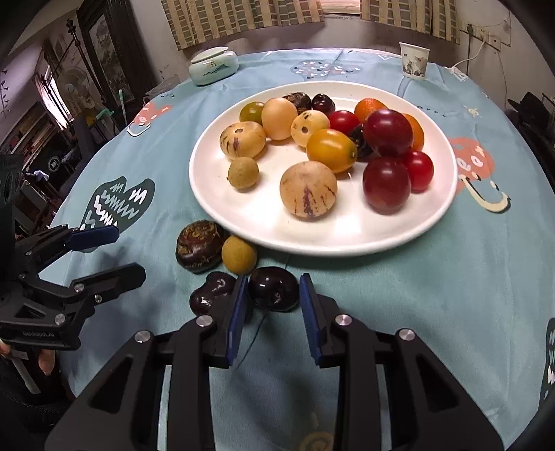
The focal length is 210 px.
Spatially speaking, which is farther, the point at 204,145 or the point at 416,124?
the point at 204,145

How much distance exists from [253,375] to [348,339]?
0.254 ft

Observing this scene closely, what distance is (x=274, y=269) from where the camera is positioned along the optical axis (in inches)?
5.03

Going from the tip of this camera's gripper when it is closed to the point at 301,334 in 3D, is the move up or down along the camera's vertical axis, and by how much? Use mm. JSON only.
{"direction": "down", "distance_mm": 30}

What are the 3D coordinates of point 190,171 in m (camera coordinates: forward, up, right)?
(0.173, 0.049, -0.074)

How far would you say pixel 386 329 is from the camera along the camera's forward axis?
10.8 centimetres

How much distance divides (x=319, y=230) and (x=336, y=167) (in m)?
0.054

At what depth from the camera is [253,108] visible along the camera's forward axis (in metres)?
0.206

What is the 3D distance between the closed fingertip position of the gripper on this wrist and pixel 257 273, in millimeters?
14

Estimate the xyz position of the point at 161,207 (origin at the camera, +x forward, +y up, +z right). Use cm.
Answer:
(20.6, 2.1, -12.1)

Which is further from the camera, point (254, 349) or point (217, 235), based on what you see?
point (217, 235)

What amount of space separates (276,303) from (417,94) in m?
0.399

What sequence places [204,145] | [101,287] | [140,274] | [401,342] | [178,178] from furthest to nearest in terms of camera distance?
[178,178]
[204,145]
[140,274]
[101,287]
[401,342]

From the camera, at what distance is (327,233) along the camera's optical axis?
0.146 m

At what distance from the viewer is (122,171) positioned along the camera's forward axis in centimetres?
28.1

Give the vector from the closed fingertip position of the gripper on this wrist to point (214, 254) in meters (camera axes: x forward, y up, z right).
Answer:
(0.016, 0.017, -0.043)

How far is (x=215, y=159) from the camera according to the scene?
0.678ft

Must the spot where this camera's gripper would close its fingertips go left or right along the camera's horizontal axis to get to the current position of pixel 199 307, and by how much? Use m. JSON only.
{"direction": "left", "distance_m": 0.047}

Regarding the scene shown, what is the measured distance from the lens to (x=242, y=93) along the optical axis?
0.342 m

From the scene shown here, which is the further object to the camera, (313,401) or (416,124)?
(416,124)

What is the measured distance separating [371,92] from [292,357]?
0.295 m

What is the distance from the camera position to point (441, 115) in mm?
213

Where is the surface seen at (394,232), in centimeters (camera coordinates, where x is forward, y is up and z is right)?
(11.9, -0.4, 7.5)

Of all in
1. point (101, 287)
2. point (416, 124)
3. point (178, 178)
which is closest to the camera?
point (101, 287)

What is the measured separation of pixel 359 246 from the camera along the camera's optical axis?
108 mm

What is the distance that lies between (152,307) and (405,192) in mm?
210

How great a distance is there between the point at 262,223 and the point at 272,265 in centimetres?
3.3
